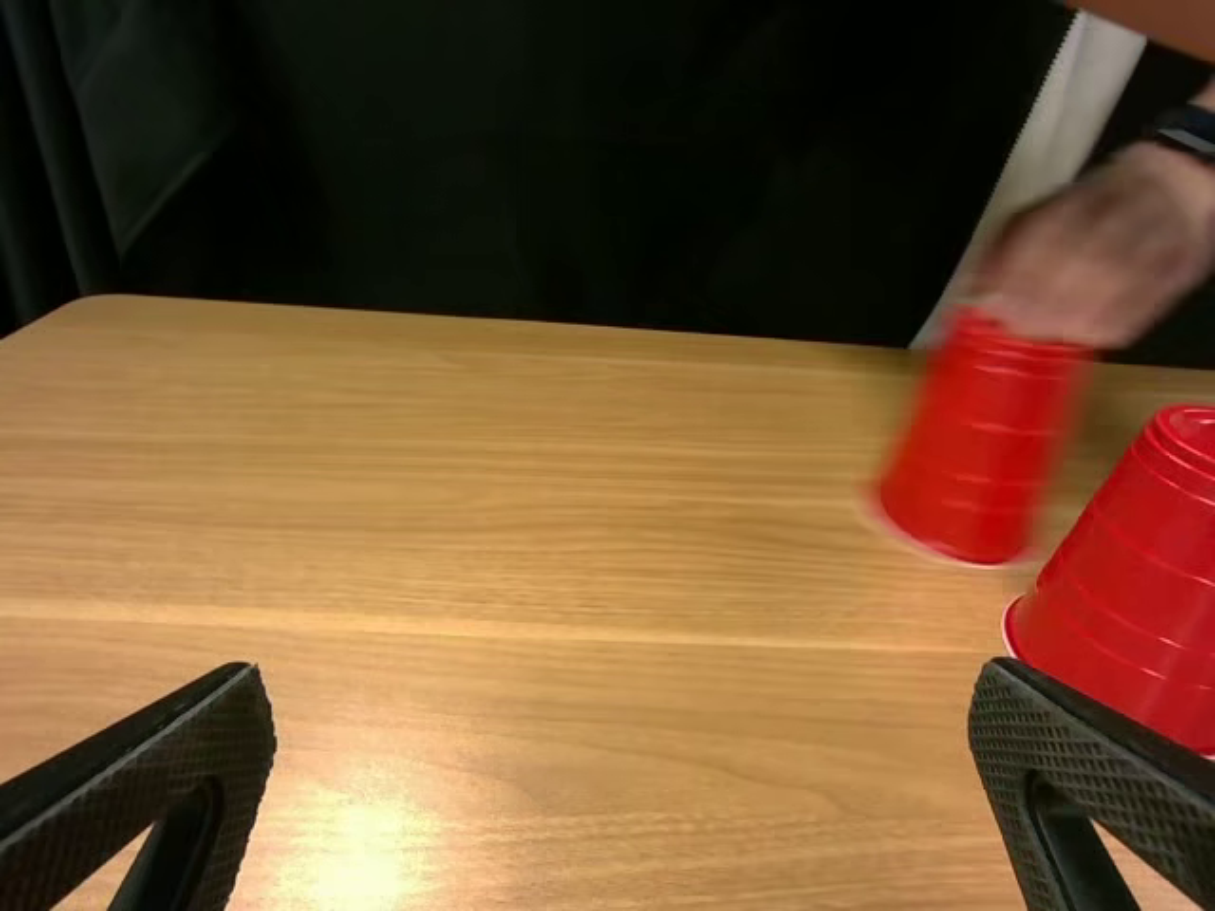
Quick question, how long is the cup near [959, 488], in millimetres?
Answer: 114
